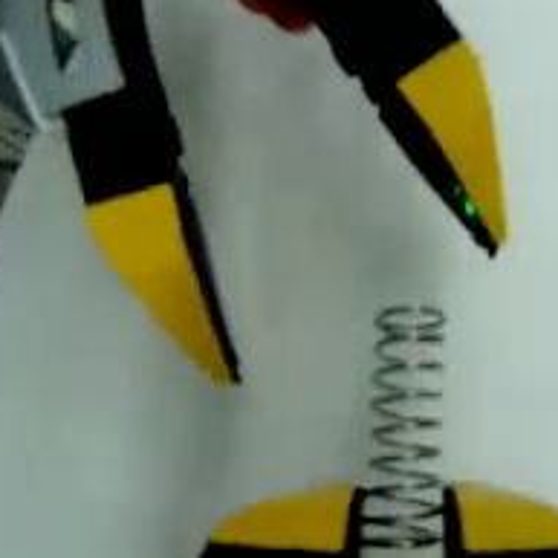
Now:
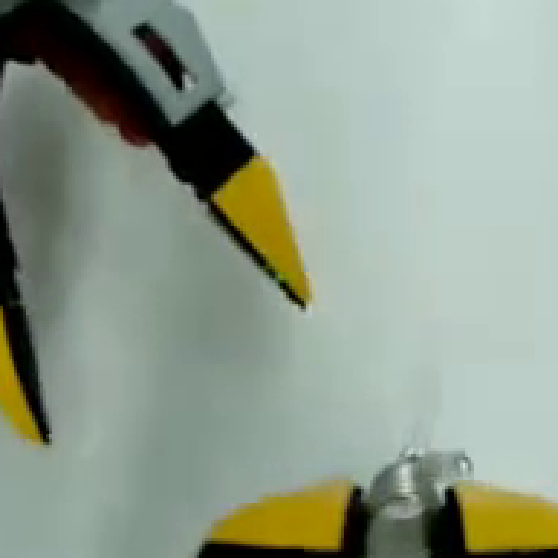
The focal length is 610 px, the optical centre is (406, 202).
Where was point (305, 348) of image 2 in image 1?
[528, 227]
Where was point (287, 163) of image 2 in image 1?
[477, 37]
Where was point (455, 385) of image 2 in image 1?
out of view
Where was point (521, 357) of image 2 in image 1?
out of view
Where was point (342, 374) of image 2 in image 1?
out of view
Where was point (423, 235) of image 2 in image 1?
out of view
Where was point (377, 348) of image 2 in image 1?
out of view
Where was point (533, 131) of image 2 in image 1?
out of view
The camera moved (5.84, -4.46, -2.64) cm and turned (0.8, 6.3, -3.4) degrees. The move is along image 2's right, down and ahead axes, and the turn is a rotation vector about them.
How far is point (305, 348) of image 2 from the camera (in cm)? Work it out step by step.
Same point in image 1: (528, 227)
Lens distortion: small
With the camera's turn undone = (528, 227) rotated by (-0.8, -6.3, 3.4) degrees = (458, 240)
Disparity in x = 458 − 305 = 153 px
Pixels from centre = 458 − 406 = 52 px
Depth = (focal length × move right − pixels from centre × move ahead) / disparity = (610 × 5.84 − 52 × (-2.64)) / 153 = (3562.4 − (-137.28)) / 153 = 3699.68 / 153 = 24.2 cm
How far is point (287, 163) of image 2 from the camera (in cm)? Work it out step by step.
Same point in image 1: (477, 37)
Lens distortion: small
With the camera's turn undone = (477, 37) rotated by (-0.8, -6.3, 3.4) degrees = (419, 50)
Disparity in x = 419 − 287 = 132 px
Pixels from centre = 419 − 406 = 13 px
Depth = (focal length × move right − pixels from centre × move ahead) / disparity = (610 × 5.84 − 13 × (-2.64)) / 132 = (3562.4 − (-34.32)) / 132 = 3596.72 / 132 = 27.2 cm
